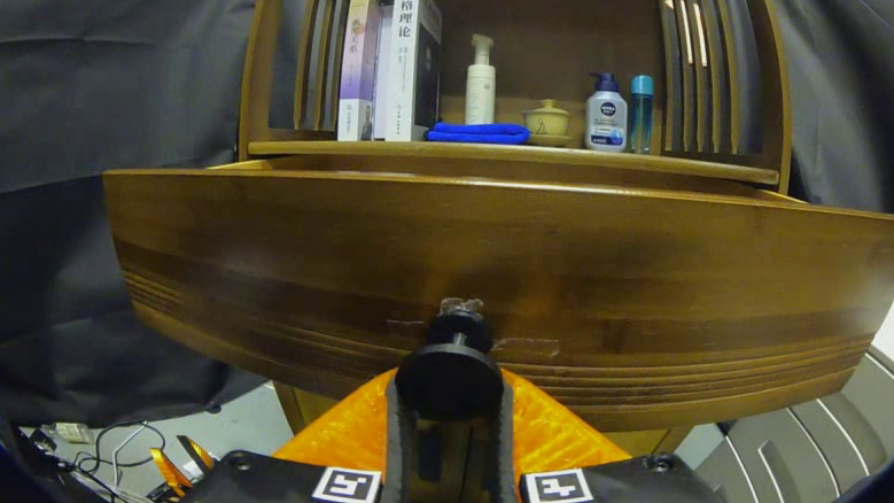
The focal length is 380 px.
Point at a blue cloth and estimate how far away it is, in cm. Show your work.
Position in the image: (499, 132)
Opposite edges: (428, 133), (528, 134)
Size in the image = √((528 - 428)² + (134 - 133)²) = 100 px
Actual size ≈ 13.4 cm
Distance from the camera = focal length × actual size / size in the image = 380 × 13.4 / 100 = 50.9 cm
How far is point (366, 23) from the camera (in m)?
0.434
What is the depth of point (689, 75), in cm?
44.5
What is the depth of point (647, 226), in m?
0.131
